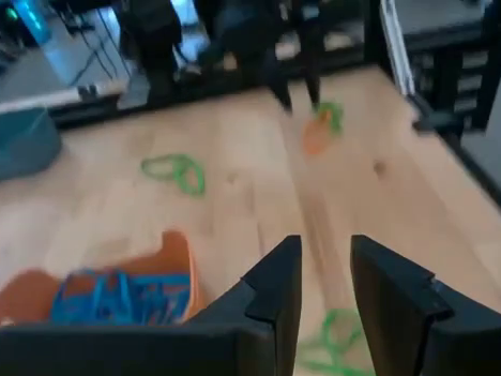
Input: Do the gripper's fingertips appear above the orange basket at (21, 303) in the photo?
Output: Yes.
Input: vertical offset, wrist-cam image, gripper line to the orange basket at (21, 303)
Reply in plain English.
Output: Offset is 12.1cm down.
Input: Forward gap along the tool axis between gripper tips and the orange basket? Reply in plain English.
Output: 13.3cm in the pointing direction.
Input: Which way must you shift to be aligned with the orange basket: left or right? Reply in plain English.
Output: Easy: left.
